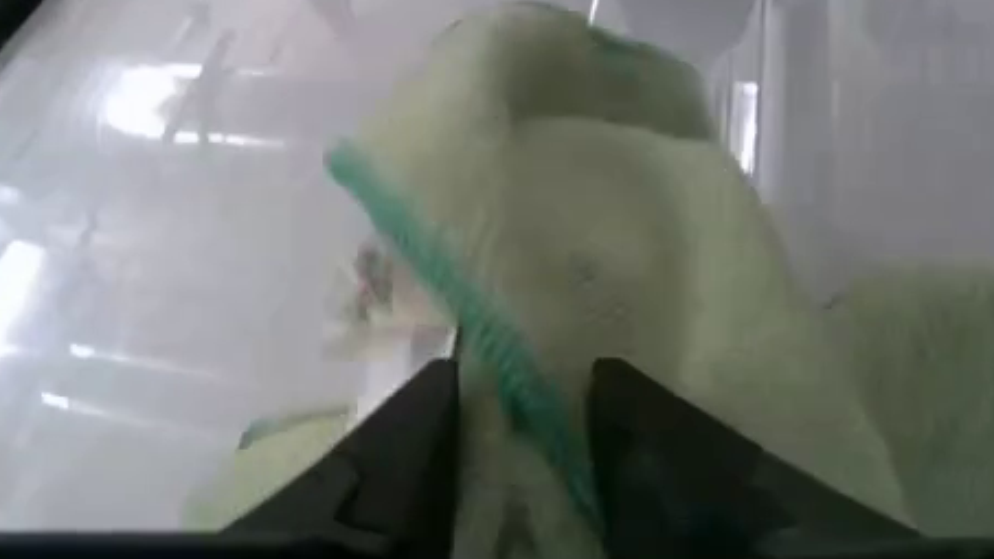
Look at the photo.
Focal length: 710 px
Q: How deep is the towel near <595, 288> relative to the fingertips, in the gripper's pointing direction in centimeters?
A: 1.1
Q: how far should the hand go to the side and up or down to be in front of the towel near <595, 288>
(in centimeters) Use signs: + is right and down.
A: 1.0, -1.3
